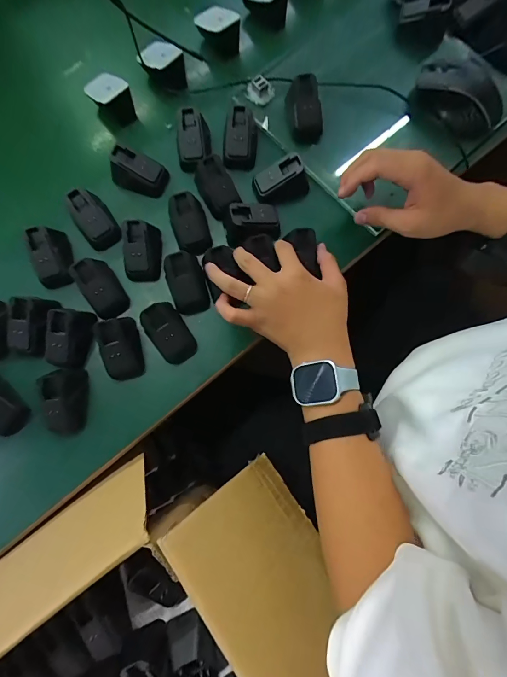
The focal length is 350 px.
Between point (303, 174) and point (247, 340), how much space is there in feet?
0.70

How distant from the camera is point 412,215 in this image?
374 mm

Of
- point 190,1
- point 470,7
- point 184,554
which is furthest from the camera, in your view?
point 190,1

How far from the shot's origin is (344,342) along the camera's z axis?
14.32 inches

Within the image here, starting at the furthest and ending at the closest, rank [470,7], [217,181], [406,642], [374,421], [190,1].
1. [190,1]
2. [470,7]
3. [217,181]
4. [374,421]
5. [406,642]

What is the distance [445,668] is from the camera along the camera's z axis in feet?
0.60

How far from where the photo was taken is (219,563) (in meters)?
0.30

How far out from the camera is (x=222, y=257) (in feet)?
1.35

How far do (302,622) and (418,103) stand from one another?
0.61 m

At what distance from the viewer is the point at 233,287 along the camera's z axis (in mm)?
366

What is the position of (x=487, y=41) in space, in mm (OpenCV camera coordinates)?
(318, -403, 475)

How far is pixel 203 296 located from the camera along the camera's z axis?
0.41 meters

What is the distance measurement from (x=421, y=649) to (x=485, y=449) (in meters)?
0.13

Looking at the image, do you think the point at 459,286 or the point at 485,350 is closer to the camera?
the point at 485,350

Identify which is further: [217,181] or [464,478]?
[217,181]

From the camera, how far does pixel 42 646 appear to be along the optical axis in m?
0.34

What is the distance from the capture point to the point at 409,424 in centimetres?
35.8

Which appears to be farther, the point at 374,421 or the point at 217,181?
the point at 217,181

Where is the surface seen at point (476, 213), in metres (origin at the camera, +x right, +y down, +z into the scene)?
(0.232, -0.130, 0.362)

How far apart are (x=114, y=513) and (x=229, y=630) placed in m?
0.15

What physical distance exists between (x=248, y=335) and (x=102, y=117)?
0.39 metres

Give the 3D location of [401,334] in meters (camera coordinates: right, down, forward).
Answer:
(0.217, -0.006, 0.511)

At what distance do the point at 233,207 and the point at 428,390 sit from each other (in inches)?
11.71
